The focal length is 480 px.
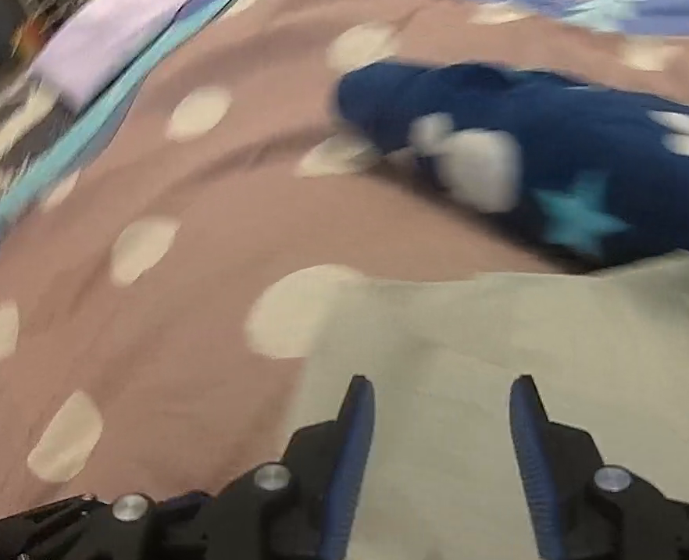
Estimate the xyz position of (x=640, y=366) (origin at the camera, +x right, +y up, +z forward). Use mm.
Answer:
(142, -44, 200)

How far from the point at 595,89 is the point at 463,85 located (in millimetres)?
96

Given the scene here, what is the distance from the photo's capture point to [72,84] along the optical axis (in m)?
0.572

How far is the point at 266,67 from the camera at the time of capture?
0.498m

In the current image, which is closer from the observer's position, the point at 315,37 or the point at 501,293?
the point at 501,293

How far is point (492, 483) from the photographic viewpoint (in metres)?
0.187

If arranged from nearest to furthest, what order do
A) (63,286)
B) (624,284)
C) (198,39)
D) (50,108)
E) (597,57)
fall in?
(624,284) < (63,286) < (597,57) < (198,39) < (50,108)

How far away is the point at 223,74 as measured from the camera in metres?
0.503

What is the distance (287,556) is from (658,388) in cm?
19.9

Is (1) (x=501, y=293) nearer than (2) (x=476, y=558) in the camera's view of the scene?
No

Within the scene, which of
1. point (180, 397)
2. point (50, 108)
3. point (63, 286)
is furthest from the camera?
point (50, 108)

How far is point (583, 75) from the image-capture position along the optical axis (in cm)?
43.0

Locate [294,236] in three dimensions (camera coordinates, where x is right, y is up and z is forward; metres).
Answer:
(-0.035, 0.030, 0.331)

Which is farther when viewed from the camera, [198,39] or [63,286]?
[198,39]

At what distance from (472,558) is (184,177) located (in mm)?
392

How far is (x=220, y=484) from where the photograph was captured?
0.735ft

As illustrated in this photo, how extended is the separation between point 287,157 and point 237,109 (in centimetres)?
10.5

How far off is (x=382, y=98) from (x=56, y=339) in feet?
1.071

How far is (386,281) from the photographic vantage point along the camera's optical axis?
0.876ft

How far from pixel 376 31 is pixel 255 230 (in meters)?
0.302

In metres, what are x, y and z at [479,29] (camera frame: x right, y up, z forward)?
(0.145, 0.290, 0.484)

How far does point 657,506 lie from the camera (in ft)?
0.202

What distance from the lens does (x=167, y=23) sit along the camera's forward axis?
566 millimetres
